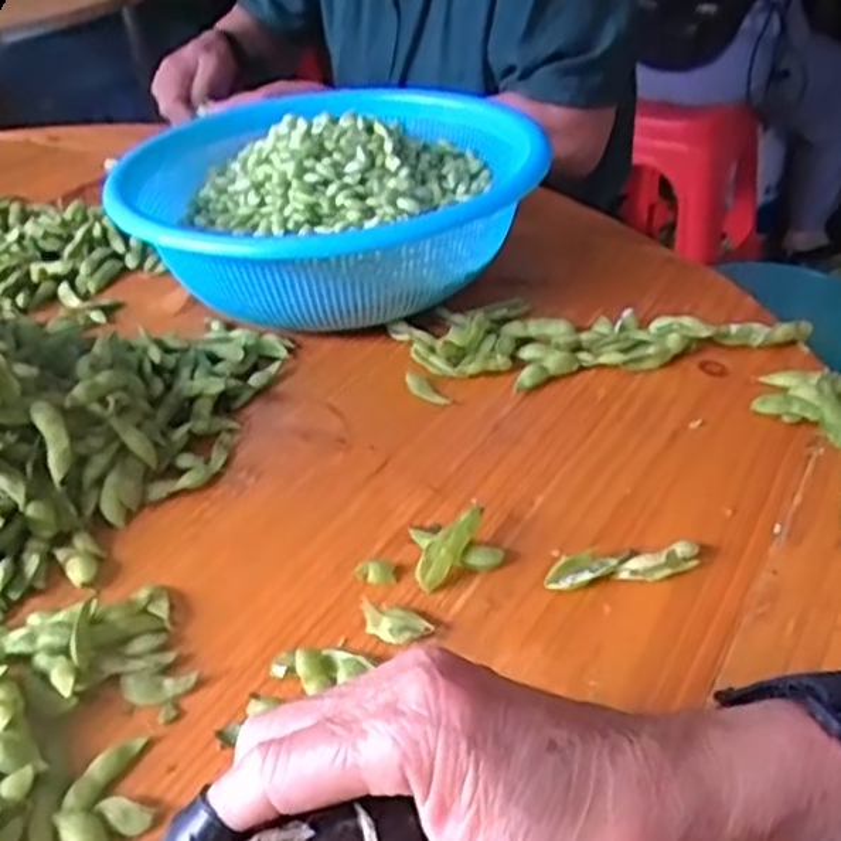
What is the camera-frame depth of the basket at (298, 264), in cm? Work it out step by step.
Edge pixels: (104, 183), (540, 183)
Physical size parallel to the image plane ≈ 30.1 cm
Size in pixels = 540 - 104 = 436 px
Focal length ≈ 870 px
Depth = focal length × physical size / size in pixels = 870 × 30.1 / 436 = 60.1 cm
